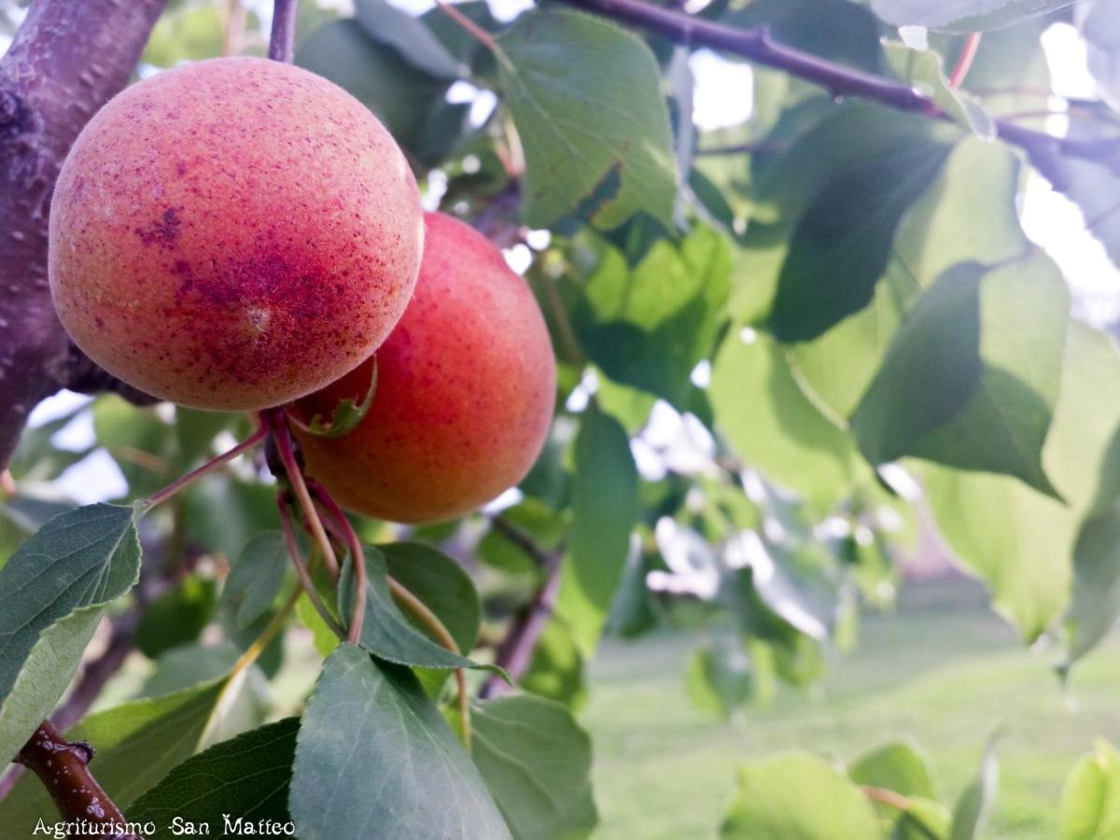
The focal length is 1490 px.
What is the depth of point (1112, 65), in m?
0.236
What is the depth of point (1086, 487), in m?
0.289
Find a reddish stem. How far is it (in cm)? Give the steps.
Pixel: (302, 489)
Edge pixels: (273, 413), (336, 579)
Span in pixels = sqrt((336 - 273)^2 + (579 - 413)^2) = 178 px
Real span ≈ 2.5 cm
Depth = focal length * real span / span in pixels = 1490 * 2.5 / 178 = 20.9 cm
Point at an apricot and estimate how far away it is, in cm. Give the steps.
Pixel: (234, 233)
Edge pixels: (49, 267), (419, 203)
Span in pixels = sqrt((419 - 49)^2 + (267 - 203)^2) = 375 px
Real span ≈ 4.7 cm
Depth = focal length * real span / span in pixels = 1490 * 4.7 / 375 = 18.7 cm
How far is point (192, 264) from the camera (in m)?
0.182
